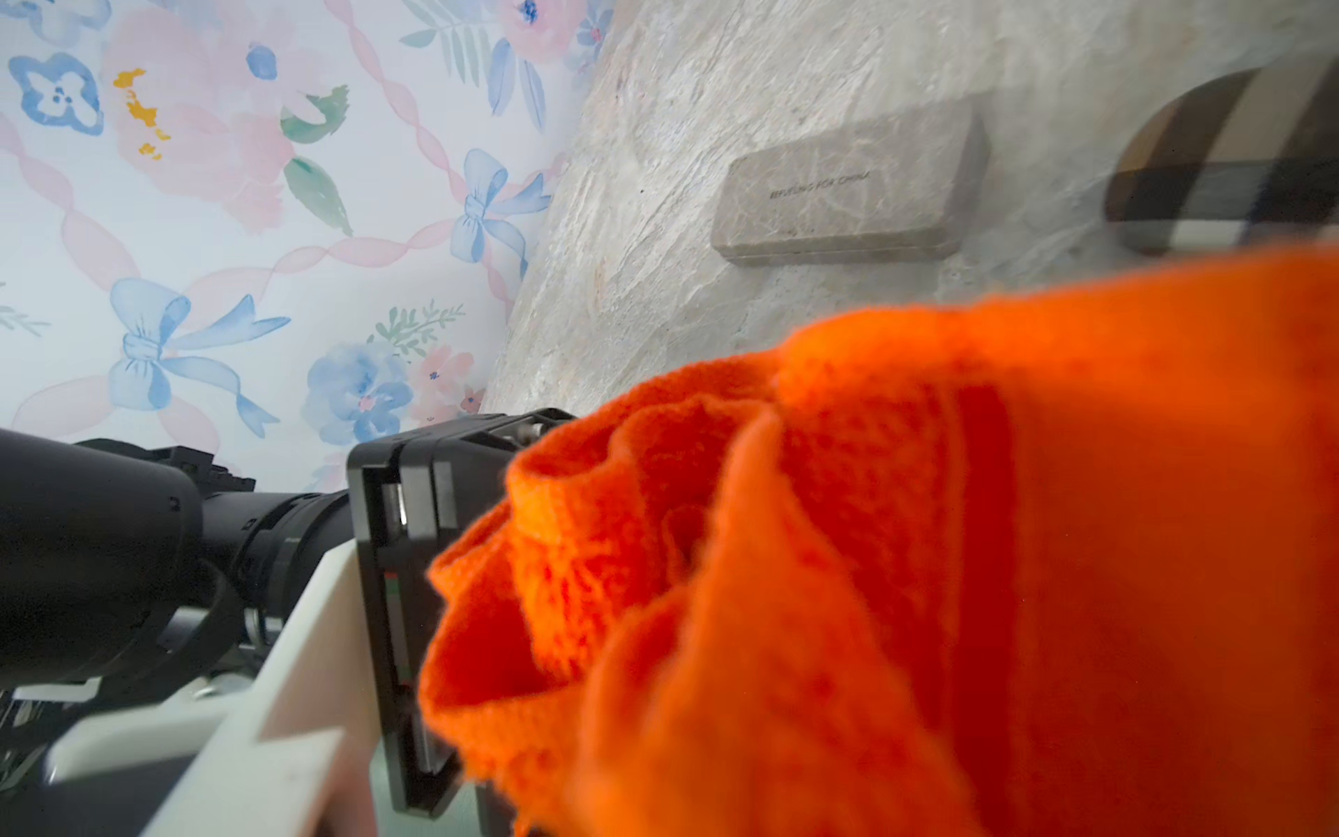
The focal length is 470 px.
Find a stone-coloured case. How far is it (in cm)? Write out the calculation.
Location: (849, 190)
Opposite edges: (715, 215), (983, 173)
Size in pixels = sqrt((983 - 715)^2 + (215 - 173)^2) = 271 px
Physical size: about 16.4 cm
Distance from the camera = focal length * physical size / size in pixels = 470 * 16.4 / 271 = 28.4 cm
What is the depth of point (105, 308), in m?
0.495
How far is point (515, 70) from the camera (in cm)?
65.2
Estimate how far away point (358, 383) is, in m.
0.656
